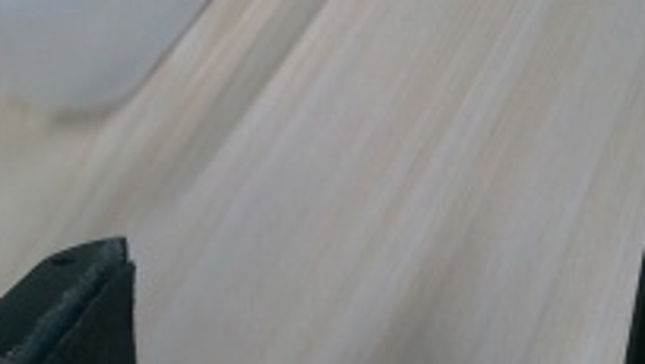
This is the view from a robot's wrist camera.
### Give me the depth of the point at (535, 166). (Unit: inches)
7.4

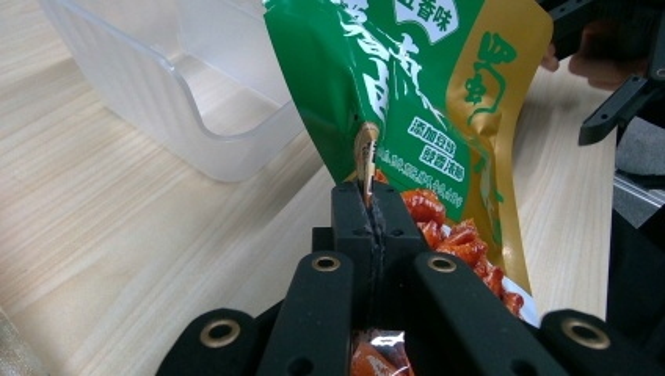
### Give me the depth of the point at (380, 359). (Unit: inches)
3.5

